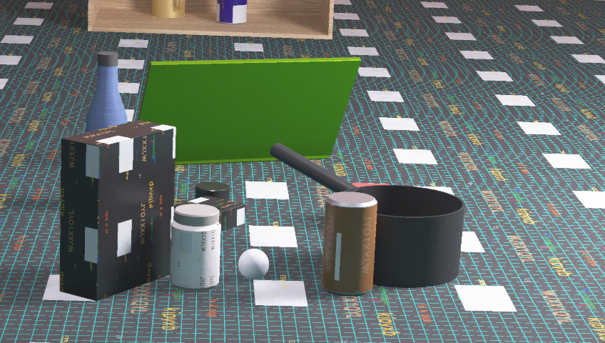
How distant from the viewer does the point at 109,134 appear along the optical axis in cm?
218.1

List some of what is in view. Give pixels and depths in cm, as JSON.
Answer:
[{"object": "can", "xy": [349, 244], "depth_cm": 220.8}, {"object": "box", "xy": [116, 208], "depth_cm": 216.7}]

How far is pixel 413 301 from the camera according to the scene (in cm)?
222.1

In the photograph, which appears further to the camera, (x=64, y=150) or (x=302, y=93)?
(x=302, y=93)

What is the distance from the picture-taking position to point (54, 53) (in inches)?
150.83

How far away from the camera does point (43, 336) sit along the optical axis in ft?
6.67

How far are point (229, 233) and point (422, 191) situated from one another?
0.29m

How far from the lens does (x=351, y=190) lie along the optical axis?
93.70 inches

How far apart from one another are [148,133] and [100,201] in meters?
0.12

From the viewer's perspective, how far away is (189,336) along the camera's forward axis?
6.738ft

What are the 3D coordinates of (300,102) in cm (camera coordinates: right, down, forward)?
(-0.3, -11.2, 284.9)

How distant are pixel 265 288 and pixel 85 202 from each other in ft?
0.87

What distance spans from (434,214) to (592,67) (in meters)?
1.64

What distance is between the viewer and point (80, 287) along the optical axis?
2175 mm

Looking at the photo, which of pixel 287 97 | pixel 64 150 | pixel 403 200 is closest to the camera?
pixel 64 150

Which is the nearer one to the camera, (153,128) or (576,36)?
(153,128)

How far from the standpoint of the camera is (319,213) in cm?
261.8

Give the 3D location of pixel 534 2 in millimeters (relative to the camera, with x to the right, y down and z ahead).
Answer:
(654, -475, 4942)
